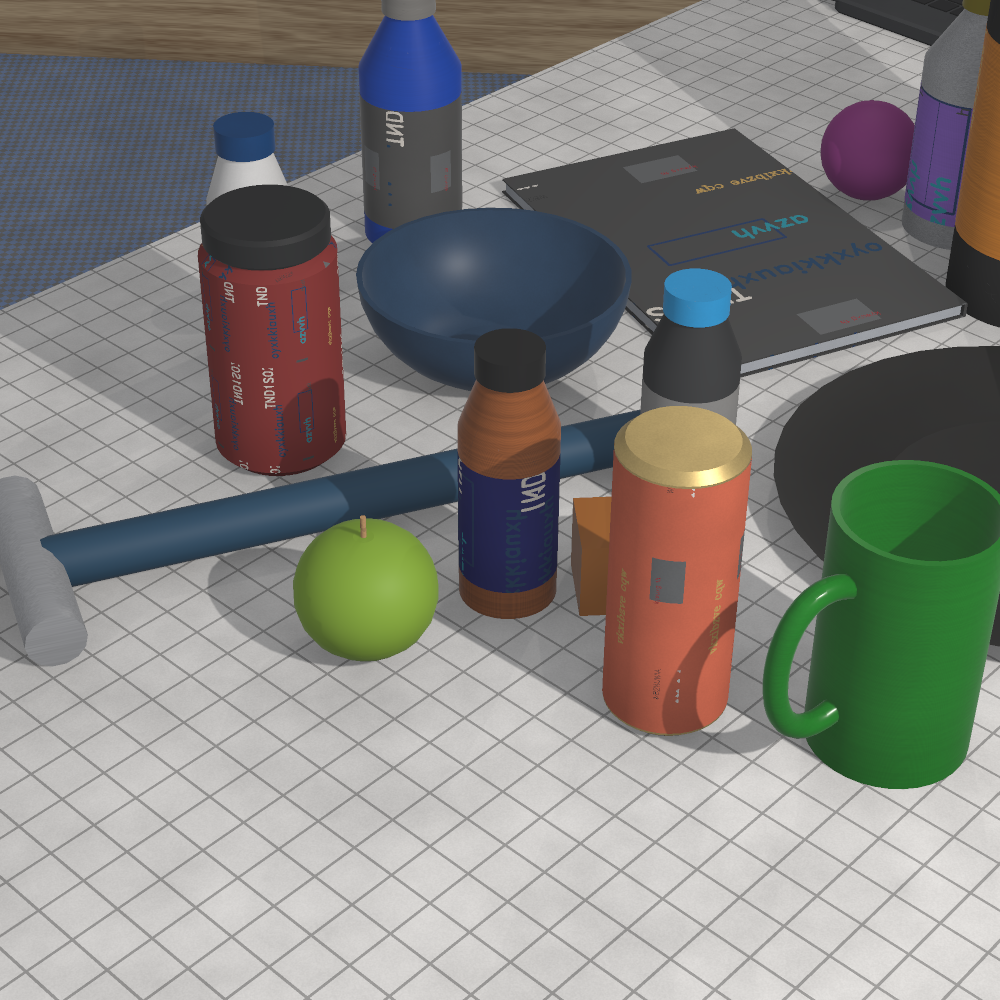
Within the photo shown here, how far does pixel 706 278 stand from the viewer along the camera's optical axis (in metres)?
0.883

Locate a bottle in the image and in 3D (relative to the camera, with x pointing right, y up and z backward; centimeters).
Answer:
(508, 479), at (0.4, 0.9, -83.1)

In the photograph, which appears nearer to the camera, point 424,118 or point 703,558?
point 703,558

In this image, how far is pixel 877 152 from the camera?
1161 millimetres

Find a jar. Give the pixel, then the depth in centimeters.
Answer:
[273,328], 90.8 centimeters

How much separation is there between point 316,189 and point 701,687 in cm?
52.8

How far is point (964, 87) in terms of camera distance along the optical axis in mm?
1095

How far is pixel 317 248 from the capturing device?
0.901m

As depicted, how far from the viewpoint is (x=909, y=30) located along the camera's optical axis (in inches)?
55.05

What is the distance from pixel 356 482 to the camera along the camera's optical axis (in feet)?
3.011

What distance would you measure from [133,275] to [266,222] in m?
0.245

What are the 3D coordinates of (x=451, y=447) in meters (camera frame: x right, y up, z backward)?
(-0.024, 0.026, -0.985)

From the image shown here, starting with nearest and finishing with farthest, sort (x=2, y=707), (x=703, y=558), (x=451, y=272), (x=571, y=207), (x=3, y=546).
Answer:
(x=703, y=558) → (x=2, y=707) → (x=3, y=546) → (x=451, y=272) → (x=571, y=207)

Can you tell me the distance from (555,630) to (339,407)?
0.171 metres

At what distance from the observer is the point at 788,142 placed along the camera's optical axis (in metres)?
1.267

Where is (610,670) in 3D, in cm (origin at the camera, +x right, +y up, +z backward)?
(4.5, -7.0, -81.0)

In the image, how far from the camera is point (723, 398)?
89.2cm

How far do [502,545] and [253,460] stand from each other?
6.38 inches

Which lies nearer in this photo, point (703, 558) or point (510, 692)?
point (703, 558)
